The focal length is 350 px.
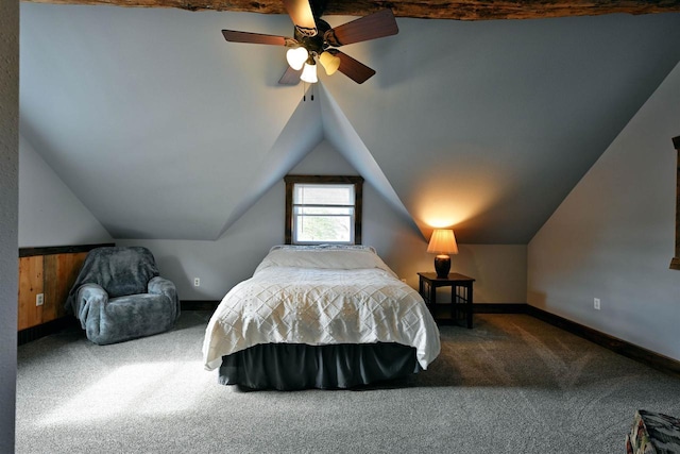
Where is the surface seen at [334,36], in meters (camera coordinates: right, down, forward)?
(-0.03, -1.11, 2.01)

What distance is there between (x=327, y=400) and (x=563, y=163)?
3.18 meters

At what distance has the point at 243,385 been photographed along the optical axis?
7.88ft

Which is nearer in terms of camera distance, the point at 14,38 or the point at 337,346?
the point at 14,38

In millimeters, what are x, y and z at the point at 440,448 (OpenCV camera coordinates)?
(508, 1119, 1748)

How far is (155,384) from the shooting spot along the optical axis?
2404mm

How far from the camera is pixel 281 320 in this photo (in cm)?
236

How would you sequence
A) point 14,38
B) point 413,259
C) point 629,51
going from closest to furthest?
point 14,38
point 629,51
point 413,259

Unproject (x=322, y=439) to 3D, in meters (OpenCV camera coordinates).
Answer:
(-0.09, 1.11, 1.81)

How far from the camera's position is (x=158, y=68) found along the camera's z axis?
108 inches

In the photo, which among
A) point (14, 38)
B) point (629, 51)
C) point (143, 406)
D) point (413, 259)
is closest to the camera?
point (14, 38)

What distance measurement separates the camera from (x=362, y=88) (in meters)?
2.95

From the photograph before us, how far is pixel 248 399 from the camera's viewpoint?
2246mm

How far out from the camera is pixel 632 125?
10.0ft

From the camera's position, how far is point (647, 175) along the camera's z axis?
2920 mm

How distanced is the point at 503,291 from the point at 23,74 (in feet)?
18.0

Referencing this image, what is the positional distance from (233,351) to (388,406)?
1063 millimetres

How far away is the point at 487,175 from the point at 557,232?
1.27 metres

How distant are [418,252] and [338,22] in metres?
2.98

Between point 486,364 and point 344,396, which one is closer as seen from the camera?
point 344,396

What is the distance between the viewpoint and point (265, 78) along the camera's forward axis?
2.88 m

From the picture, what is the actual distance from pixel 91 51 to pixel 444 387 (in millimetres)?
3589

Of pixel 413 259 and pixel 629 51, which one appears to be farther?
pixel 413 259
